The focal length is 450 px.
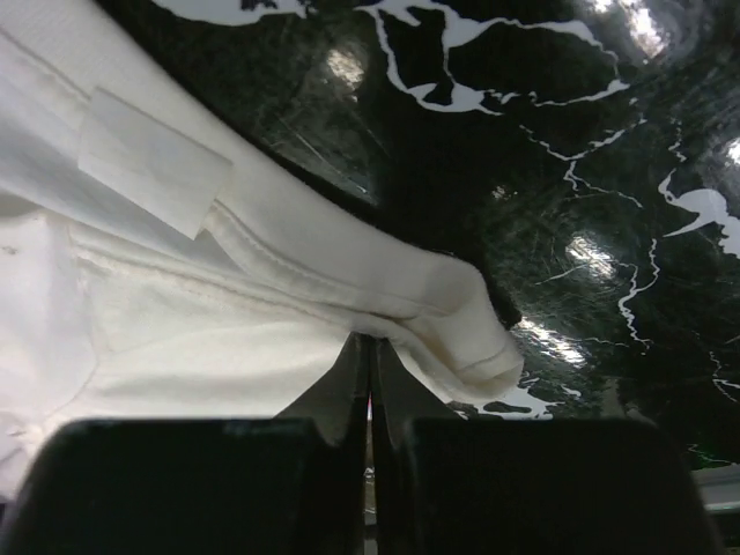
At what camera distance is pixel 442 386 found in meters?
0.144

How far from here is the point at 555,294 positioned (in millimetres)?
122

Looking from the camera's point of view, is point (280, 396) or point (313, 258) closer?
point (313, 258)

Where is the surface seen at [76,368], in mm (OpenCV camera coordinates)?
(-122, 35, 184)

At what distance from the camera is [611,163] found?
0.090 metres

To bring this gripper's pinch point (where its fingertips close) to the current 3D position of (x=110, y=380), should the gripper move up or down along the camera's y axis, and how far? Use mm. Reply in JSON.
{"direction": "down", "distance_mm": 22}

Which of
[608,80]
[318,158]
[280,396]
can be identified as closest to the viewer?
[608,80]

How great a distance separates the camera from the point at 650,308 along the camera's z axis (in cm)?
12.0

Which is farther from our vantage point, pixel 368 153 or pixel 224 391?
pixel 224 391

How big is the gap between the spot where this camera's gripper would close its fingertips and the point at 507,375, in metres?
0.045

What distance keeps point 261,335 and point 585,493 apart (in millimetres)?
126

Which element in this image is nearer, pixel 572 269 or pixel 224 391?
pixel 572 269

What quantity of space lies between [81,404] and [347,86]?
20.4cm

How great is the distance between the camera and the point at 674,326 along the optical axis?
0.124 m

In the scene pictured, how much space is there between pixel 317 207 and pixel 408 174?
24 mm

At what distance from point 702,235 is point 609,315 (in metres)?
0.033

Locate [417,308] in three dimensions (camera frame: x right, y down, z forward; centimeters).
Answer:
(1.2, 0.7, 12.7)

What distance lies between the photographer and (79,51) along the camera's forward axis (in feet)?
0.293

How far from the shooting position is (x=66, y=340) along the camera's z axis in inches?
6.68

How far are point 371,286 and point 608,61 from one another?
0.073 m

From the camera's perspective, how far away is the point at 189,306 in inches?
5.50

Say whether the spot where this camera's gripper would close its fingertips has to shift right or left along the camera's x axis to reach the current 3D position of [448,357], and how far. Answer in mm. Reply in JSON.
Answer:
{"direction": "right", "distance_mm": 24}

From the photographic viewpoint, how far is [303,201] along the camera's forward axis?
0.108 meters

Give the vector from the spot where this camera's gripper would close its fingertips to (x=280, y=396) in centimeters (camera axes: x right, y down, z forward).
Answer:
(-3.4, 2.4, 2.5)

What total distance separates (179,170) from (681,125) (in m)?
0.104

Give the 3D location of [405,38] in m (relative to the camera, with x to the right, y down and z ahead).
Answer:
(0.005, -0.043, 0.079)

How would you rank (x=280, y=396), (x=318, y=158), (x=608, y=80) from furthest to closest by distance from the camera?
1. (x=280, y=396)
2. (x=318, y=158)
3. (x=608, y=80)
